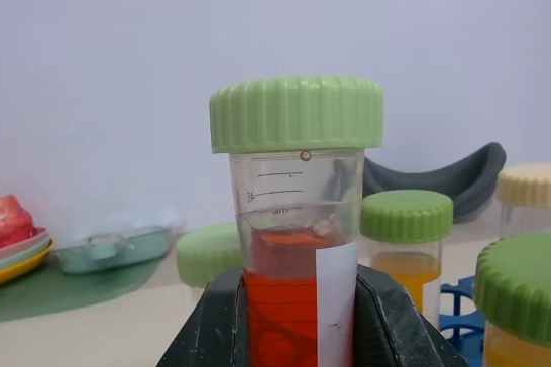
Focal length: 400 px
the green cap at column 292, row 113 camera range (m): 0.07
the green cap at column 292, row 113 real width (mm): 12
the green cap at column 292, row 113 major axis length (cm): 3
